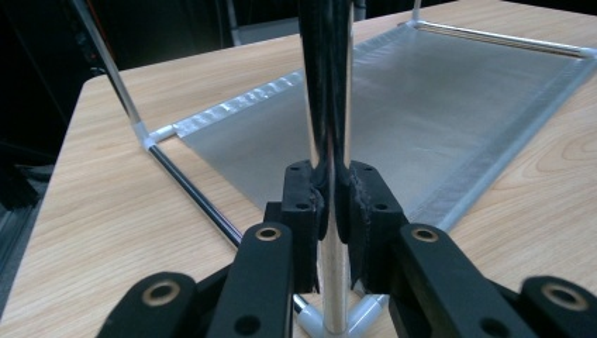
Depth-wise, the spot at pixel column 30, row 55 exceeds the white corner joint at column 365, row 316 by 89.3cm.
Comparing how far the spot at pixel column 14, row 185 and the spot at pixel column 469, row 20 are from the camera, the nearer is the spot at pixel column 469, row 20.
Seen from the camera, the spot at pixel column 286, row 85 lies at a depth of 39.9cm.
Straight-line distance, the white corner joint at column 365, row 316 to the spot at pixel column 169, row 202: 17.0cm.
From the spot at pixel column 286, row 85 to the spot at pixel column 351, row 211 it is 33.4cm.
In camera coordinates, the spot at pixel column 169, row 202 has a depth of 24.5cm.
